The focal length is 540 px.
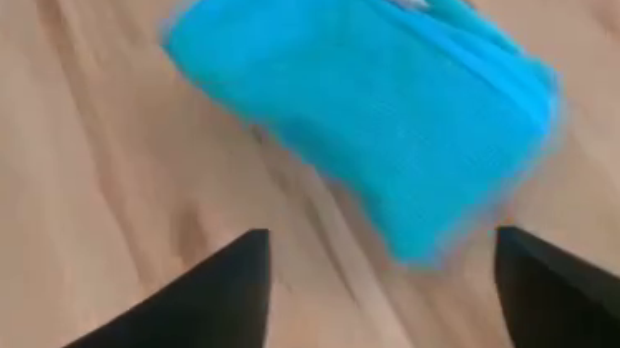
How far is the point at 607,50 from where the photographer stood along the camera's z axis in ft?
0.609

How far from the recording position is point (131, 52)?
0.273m

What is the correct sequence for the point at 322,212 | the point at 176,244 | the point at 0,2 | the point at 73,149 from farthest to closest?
the point at 0,2 → the point at 73,149 → the point at 176,244 → the point at 322,212

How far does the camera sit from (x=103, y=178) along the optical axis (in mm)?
262

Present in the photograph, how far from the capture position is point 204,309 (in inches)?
2.82

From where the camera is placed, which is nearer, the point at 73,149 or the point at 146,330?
the point at 146,330

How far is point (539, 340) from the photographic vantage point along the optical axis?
0.279 feet

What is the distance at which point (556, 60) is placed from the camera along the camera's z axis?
19.2 centimetres

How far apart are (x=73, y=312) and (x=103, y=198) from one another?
0.053 m

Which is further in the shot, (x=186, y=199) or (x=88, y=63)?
(x=88, y=63)

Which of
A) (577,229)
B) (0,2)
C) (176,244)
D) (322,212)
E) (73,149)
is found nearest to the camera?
(577,229)

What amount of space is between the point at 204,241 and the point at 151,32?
0.368 ft

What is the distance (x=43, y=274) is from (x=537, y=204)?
0.737ft

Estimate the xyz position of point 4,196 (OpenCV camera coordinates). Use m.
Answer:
(-0.158, 0.011, 0.286)

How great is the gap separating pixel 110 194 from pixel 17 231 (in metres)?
0.059

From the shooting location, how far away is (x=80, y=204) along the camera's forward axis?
26.4 centimetres

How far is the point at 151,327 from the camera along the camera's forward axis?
6.7 cm

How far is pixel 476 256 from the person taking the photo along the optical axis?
18.9 cm

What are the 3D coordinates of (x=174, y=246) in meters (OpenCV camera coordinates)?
(-0.058, 0.031, 0.238)

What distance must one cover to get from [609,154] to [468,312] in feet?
0.239

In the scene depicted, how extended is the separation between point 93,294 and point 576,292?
0.738 ft

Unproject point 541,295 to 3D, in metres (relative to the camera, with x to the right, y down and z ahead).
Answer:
(0.037, 0.019, 0.084)

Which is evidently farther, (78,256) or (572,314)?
(78,256)
